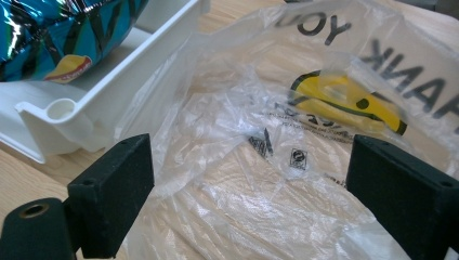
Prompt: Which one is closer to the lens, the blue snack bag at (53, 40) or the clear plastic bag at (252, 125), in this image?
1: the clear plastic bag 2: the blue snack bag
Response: 2

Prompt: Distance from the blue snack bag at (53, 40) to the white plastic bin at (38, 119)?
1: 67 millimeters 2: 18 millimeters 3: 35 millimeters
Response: 1

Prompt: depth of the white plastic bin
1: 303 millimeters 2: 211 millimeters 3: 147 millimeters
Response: 3

